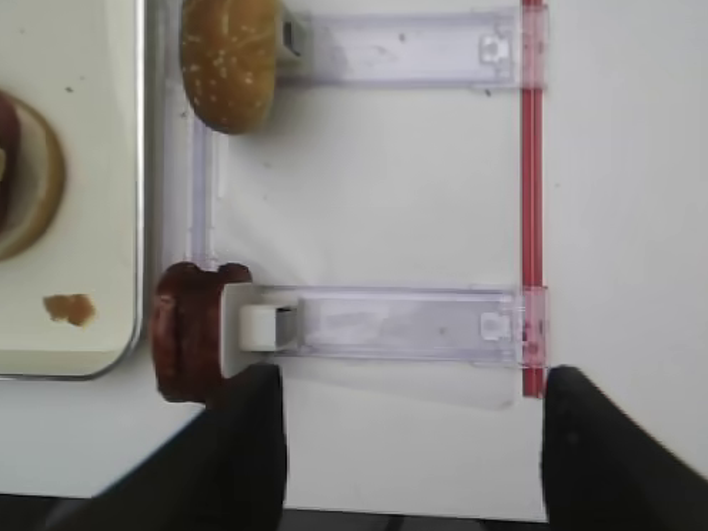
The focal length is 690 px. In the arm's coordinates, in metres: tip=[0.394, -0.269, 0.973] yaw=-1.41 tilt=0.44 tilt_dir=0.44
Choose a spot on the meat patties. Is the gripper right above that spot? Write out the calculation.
Meat patties: at (183, 330)
Where the gripper would land: (467, 314)
Error right in the picture ≈ -0.116 m
Error up in the picture ≈ -0.003 m
Picture right, in the arm's axes = (cos(yaw), sin(yaw)) = (cos(-1.41), sin(-1.41)) = (0.160, -0.987)
Picture up, in the arm's axes = (-sin(yaw), cos(yaw)) = (0.987, 0.160)
Move = error right × picture right + error up × picture up = -0.116 × (0.160, -0.987) + (-0.003) × (0.987, 0.160) = (-0.022, 0.114) m
Target = tip + move = (0.394, -0.269) + (-0.022, 0.114) = (0.372, -0.155) m
Distance to move = √((-0.022)² + 0.114²) = 0.116 m
Lined up (within 0.02 m)? 0.116 ≥ 0.02, so no
